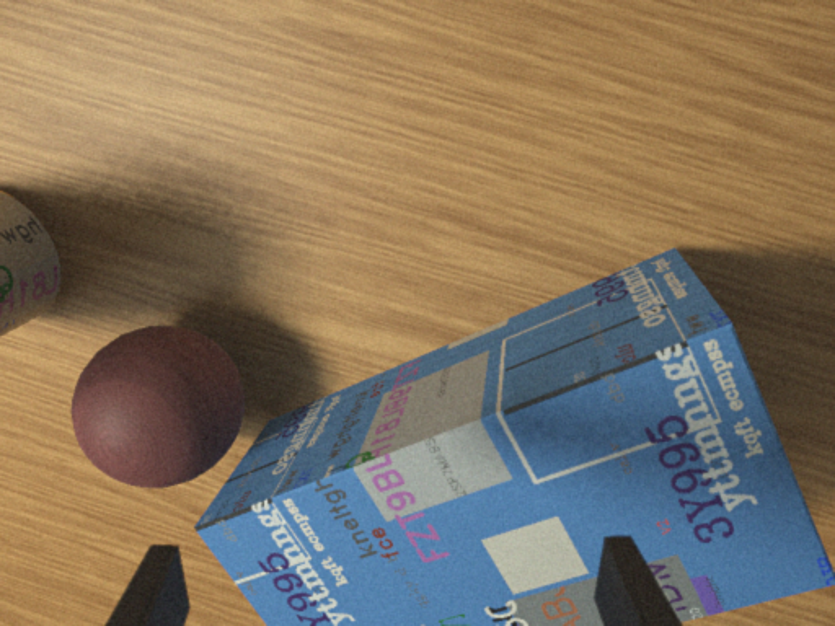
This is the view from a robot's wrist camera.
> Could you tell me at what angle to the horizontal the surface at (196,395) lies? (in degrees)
63
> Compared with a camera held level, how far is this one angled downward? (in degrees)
66
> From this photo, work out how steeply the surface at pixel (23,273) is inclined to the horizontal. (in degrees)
90
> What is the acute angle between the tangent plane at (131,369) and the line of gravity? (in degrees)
36
